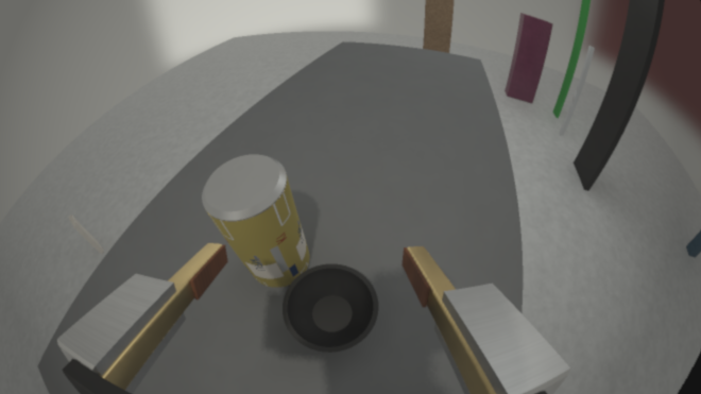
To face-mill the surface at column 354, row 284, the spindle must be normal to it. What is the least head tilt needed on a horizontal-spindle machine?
about 34 degrees
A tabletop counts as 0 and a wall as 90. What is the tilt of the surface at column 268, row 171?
about 0 degrees
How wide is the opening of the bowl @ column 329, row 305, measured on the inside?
about 7.3 centimeters
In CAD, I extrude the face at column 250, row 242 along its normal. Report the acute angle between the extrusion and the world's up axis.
about 90 degrees
